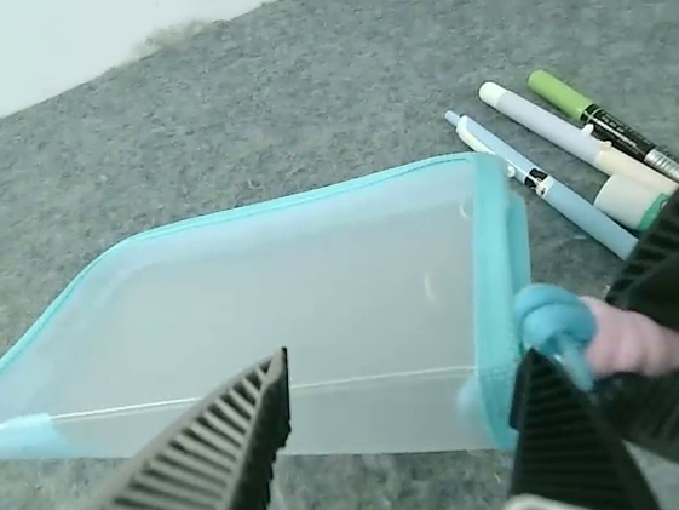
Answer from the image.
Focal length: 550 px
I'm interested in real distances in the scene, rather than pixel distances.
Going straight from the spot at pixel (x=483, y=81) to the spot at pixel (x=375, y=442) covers 22.8 centimetres.
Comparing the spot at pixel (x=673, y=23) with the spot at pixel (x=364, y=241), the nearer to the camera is the spot at pixel (x=364, y=241).
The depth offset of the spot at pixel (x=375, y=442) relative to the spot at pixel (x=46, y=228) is -15.1 centimetres.
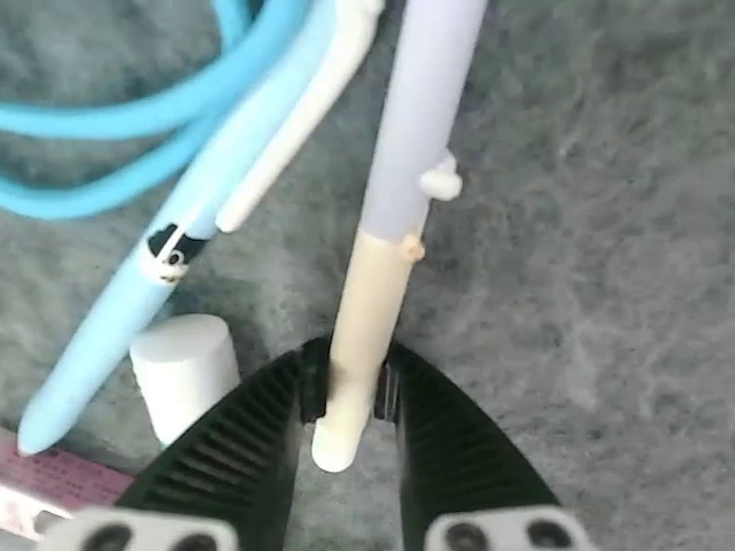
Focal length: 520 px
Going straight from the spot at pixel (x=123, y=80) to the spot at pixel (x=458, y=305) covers 8.8 centimetres.
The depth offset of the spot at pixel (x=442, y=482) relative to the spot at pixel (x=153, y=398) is -2.5 centimetres.
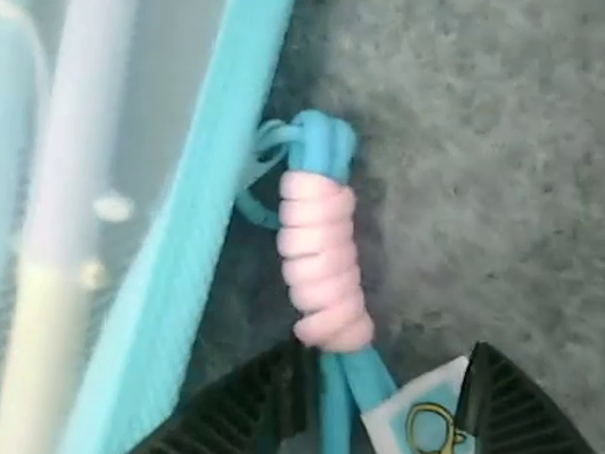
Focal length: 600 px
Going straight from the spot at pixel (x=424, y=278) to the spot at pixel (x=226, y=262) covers 4.2 centimetres.
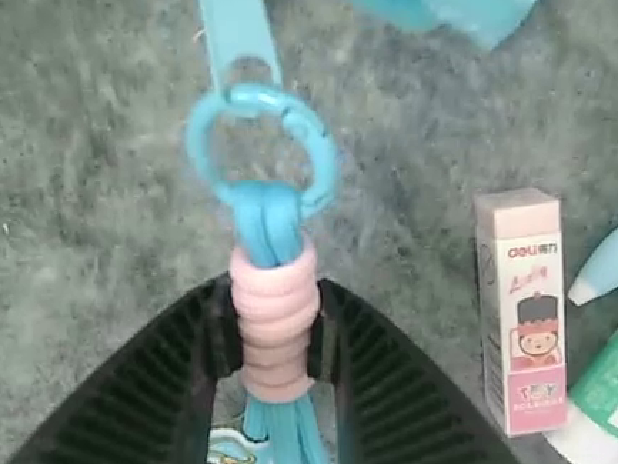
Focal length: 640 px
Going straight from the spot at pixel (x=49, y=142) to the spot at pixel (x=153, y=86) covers 2.8 centimetres.
